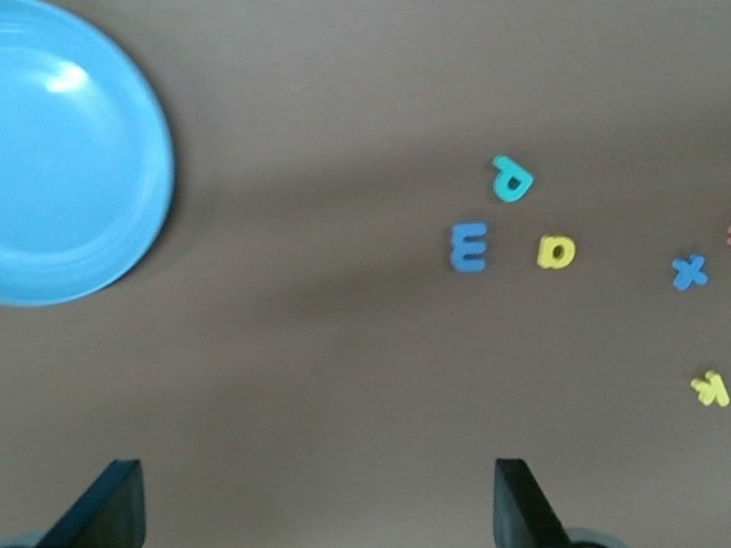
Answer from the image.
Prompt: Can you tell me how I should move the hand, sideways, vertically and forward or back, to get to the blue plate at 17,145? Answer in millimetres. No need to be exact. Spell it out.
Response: two hundred fourteen millimetres left / one hundred ten millimetres up / two hundred thirty-four millimetres forward

